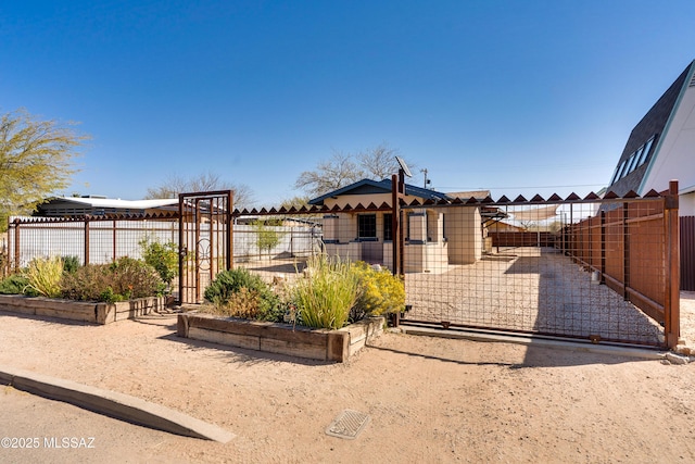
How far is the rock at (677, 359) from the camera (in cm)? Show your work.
Edges: (665, 355), (690, 361)
Physical size ≈ 29.0 cm
Size in the image = √((690 - 665)² + (361 - 355)²) = 26 px
Focal length ≈ 390 px
Distance = focal length × physical size / size in the image = 390 × 29.0 / 26 = 435.0 cm
